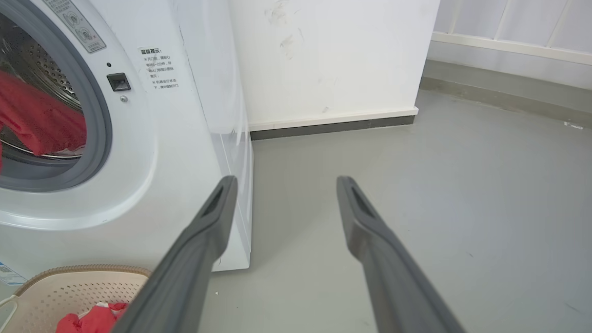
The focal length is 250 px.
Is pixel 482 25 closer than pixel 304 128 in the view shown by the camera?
No

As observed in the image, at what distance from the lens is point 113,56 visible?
0.287 metres

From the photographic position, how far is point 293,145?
1.014 metres

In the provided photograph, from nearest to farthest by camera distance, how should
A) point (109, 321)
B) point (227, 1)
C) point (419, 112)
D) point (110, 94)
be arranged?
point (110, 94) → point (109, 321) → point (227, 1) → point (419, 112)

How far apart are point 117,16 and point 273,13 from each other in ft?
2.071

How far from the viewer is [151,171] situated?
376 millimetres

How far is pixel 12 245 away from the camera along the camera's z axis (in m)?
0.445

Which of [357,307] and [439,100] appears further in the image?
[439,100]

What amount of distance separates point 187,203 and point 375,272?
0.410m

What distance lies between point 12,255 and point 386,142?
43.67 inches

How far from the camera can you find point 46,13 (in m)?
0.249

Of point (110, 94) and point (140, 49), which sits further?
point (110, 94)

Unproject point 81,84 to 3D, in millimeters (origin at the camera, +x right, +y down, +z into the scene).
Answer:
(-269, -104, 298)

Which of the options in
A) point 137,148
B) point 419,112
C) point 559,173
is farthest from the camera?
point 419,112

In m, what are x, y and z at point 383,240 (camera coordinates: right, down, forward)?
(0.028, 0.024, 0.081)

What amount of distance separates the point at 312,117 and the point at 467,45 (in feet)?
3.201

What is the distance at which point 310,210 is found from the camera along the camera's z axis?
750 mm

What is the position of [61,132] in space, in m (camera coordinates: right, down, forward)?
(-0.399, -0.058, 0.401)

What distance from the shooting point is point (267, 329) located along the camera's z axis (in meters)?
0.511

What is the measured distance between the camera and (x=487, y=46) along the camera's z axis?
128.2 centimetres

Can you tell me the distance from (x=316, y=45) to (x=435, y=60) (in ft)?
3.076

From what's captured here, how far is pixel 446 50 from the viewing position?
1.377 metres

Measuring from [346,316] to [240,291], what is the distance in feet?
0.782
